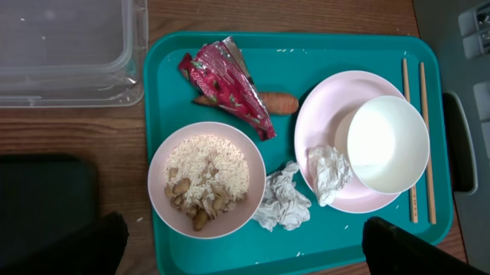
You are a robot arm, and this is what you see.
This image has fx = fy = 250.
To reach the teal tray at 320,247, which way would the bowl at 230,221 need to slide across the image, right or left?
Answer: right
If the goal is to widen the gap to the teal tray at 320,247, should the gripper travel up or down in the image?
Answer: up
